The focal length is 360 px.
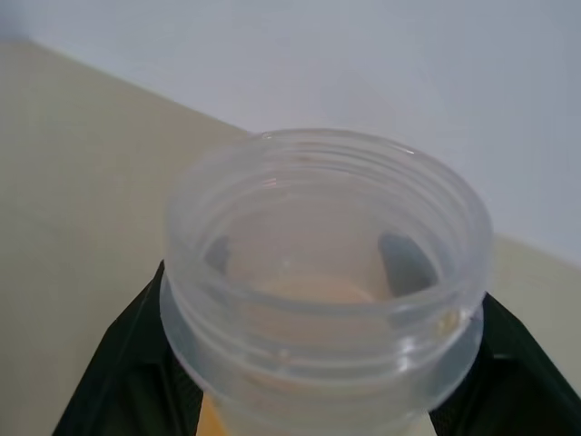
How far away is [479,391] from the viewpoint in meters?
0.065

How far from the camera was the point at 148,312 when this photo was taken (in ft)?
0.222

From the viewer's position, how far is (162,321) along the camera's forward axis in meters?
0.066

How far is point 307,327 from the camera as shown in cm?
6.6

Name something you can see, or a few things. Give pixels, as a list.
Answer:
- flask (327,273)

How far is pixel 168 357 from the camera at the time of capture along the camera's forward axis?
0.202 feet
